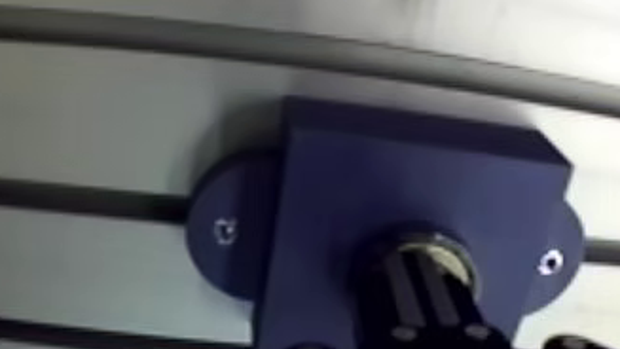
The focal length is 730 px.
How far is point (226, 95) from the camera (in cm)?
19.1
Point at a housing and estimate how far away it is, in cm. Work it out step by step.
Pixel: (332, 213)
Opposite edges: (186, 239), (567, 201)
Span in pixels = sqrt((567 - 186)^2 + (239 - 201)^2) = 383 px
True span: about 10.3 cm
Depth = focal length * true span / span in pixels = 730 * 10.3 / 383 = 19.6 cm
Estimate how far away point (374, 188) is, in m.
0.179
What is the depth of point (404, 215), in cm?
18.2
